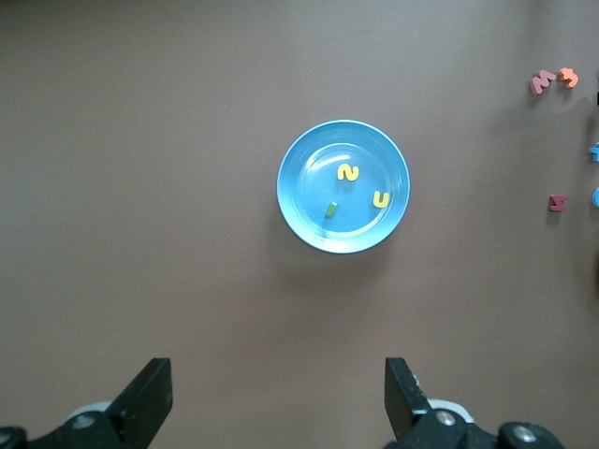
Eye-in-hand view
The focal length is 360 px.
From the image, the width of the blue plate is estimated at 19.6 cm.
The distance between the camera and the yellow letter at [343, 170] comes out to 55.1 cm.
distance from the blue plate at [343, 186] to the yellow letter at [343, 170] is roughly 2.4 cm
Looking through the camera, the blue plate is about 55.7 cm away.
